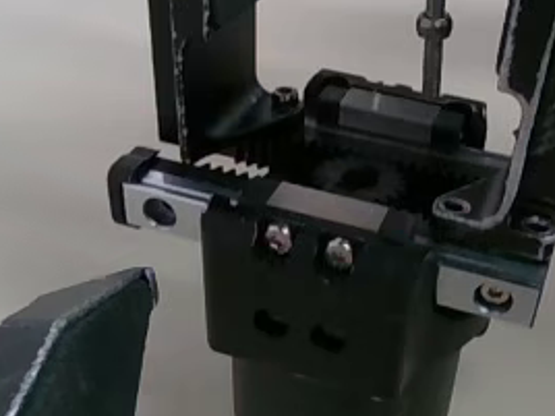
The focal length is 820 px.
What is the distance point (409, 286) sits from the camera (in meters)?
0.121

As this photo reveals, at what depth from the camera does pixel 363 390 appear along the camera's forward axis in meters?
0.135

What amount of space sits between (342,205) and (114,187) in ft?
0.133

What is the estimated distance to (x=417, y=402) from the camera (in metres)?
0.154

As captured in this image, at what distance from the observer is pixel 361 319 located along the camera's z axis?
12.7 cm

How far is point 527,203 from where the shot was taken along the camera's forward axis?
12.5 centimetres

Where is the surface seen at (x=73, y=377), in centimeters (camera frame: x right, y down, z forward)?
(-1.9, 1.6, 7.8)

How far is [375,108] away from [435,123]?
12mm

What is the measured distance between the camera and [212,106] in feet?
0.473

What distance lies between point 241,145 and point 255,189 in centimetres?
1.7

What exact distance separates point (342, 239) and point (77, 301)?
1.84 inches

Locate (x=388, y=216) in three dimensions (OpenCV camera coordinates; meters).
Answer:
(0.017, 0.001, 0.128)

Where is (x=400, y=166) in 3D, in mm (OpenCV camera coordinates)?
(23, -8, 150)

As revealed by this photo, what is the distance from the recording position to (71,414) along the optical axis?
0.077 m

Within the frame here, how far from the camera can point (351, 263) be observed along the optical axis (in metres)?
0.123

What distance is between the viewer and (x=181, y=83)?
0.134m
